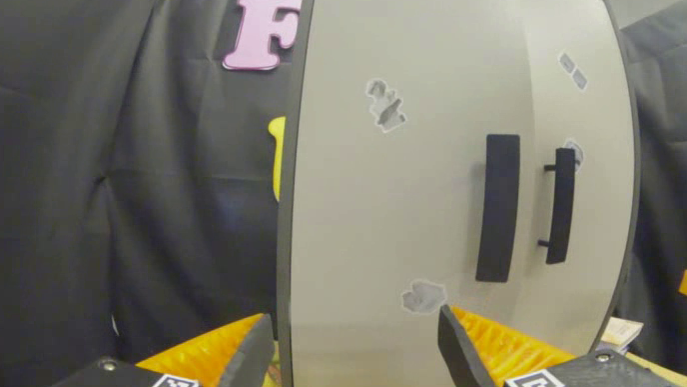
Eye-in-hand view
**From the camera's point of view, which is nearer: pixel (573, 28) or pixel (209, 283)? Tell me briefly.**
For pixel (573, 28) versus pixel (209, 283), closer to the camera is pixel (573, 28).

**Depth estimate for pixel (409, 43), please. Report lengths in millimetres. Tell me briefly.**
In this image, the depth of pixel (409, 43) is roughly 324 millimetres.

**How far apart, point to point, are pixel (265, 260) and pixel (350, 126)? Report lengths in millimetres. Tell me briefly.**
Between pixel (265, 260) and pixel (350, 126), the distance is 729 millimetres.

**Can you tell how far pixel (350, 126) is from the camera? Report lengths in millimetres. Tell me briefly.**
The distance from the camera to pixel (350, 126) is 359 millimetres.

